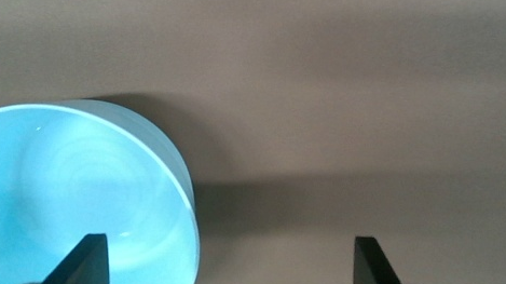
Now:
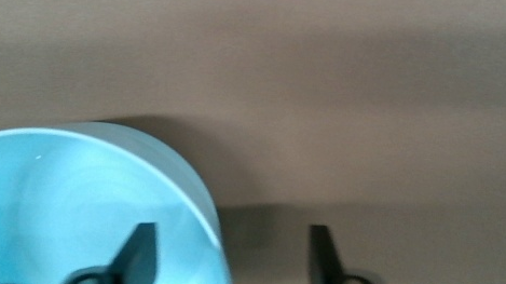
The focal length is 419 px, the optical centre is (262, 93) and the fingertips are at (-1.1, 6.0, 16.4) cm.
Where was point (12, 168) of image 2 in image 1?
[14, 139]
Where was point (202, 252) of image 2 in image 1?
[178, 216]
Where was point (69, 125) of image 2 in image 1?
[63, 102]
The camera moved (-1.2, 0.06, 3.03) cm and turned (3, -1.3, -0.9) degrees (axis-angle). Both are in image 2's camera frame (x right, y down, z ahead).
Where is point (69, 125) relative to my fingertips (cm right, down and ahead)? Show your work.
In image 1: (63, 102)
Lens distortion: small
With the camera's turn undone = (63, 102) rotated by (-3, 1.3, 0.9) degrees = (74, 121)
Shift in x = 74 - 69 = 5 px, too small to triangulate
Estimated depth ~ 16.2 cm
Right of the camera = (x - centre x) * depth / focal length = (69 - 262) * 16.2 / 419 = -7.5 cm
Down from the camera = (y - centre y) * depth / focal length = (125 - 93) * 16.2 / 419 = 1.2 cm
From the fingertips = (right, down, depth) - fingertips = (-7.5, 1.2, 16.2) - (-1.1, 6.0, 16.4) = (-6.4, -4.8, -0.2) cm
Between the fingers? no
